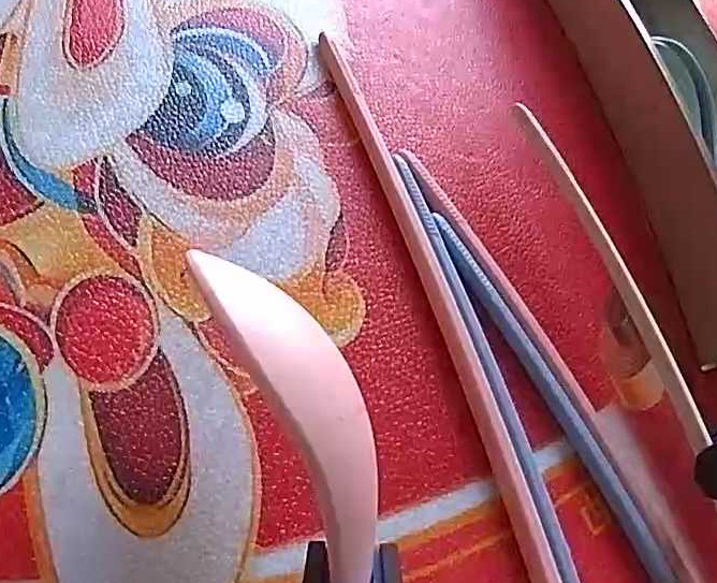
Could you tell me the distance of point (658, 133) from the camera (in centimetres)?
24.5

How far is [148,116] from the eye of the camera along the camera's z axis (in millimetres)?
171

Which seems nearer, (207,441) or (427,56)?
(207,441)

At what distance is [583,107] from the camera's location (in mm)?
268

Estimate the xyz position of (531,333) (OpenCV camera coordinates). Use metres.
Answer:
(0.052, 0.012, 0.193)

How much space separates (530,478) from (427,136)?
11.3 centimetres

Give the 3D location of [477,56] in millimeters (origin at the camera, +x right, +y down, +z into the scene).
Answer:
(46, -94, 248)

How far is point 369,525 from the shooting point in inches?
4.08

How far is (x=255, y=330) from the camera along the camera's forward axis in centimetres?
10.8

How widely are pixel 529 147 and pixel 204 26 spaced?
0.123m

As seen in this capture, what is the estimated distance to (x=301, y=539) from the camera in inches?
5.60

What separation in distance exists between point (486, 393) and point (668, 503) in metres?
0.087

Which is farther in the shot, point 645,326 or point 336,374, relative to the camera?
point 645,326

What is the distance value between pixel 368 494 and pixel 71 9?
0.165 metres

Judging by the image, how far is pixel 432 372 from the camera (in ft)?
0.581

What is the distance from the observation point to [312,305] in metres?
0.169

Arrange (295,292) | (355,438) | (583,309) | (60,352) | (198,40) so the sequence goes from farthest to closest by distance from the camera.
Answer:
(583,309) → (198,40) → (295,292) → (60,352) → (355,438)

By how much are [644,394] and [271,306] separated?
0.157 m

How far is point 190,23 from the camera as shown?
191 mm

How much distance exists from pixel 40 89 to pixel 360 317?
0.108 meters

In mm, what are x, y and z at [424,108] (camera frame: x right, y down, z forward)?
(22, -63, 220)

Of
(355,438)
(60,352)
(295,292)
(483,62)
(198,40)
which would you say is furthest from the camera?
(483,62)

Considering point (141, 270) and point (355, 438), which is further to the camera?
point (141, 270)
